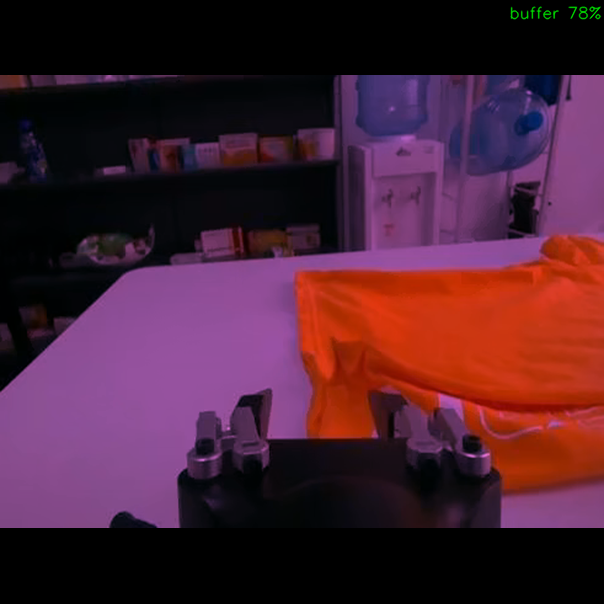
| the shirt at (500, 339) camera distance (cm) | 36 |
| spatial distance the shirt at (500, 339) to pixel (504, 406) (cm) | 10 |
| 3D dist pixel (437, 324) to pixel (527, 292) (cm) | 13 |
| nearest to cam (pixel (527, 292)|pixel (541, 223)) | pixel (527, 292) |
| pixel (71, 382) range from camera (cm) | 35 |
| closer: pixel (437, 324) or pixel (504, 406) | pixel (504, 406) |
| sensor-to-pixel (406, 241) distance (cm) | 160 |
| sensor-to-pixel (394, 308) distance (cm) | 43 |
